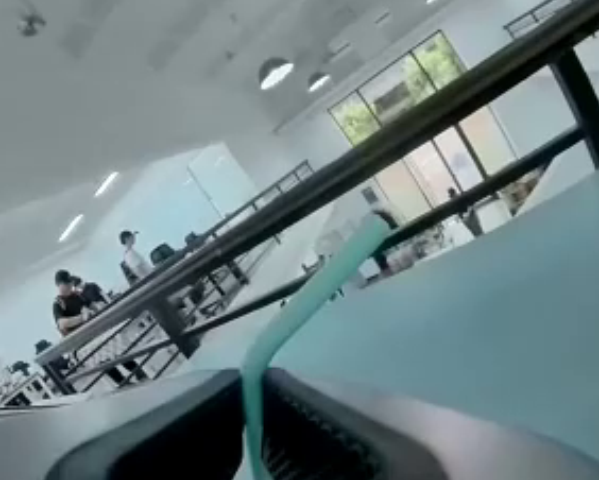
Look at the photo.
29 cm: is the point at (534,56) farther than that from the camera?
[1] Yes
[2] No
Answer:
[1]
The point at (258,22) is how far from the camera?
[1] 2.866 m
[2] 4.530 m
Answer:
[2]
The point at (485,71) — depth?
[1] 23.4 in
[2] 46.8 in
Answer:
[1]
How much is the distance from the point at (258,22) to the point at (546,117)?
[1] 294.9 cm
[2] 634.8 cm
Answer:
[2]
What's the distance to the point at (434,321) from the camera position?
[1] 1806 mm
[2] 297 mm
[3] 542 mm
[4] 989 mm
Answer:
[3]
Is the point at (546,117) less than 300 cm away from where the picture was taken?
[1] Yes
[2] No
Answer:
[2]
